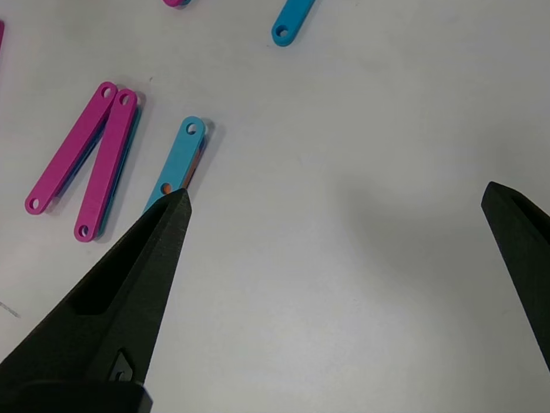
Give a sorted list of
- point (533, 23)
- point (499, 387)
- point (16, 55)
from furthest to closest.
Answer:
point (16, 55) → point (533, 23) → point (499, 387)

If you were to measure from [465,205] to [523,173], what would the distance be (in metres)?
0.042

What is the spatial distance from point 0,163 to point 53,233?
9.4 cm

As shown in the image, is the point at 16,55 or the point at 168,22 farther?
the point at 16,55

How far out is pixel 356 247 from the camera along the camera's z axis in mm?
261

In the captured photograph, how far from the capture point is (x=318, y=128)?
0.284 metres

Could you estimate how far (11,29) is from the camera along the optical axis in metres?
0.395

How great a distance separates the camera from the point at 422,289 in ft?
0.799

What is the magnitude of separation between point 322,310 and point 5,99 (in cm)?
35.6

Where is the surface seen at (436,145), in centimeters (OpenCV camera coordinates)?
(11.2, -4.3, 25.6)

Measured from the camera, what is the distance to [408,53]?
0.273 metres

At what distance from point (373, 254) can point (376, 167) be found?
0.061 metres

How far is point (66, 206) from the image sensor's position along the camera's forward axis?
342 millimetres

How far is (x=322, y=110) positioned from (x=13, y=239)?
29.3 centimetres

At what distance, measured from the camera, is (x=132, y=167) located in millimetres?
328

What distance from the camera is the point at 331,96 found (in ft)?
0.936

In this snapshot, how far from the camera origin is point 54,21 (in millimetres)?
380

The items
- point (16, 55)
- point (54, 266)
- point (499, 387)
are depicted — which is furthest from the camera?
point (16, 55)

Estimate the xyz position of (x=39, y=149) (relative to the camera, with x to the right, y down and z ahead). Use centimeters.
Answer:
(-21.0, -5.1, 36.1)

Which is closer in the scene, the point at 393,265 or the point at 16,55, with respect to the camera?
the point at 393,265

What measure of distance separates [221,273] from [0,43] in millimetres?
324

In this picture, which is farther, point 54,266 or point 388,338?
point 54,266

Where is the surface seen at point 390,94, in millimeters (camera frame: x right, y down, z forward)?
(84, -81, 272)
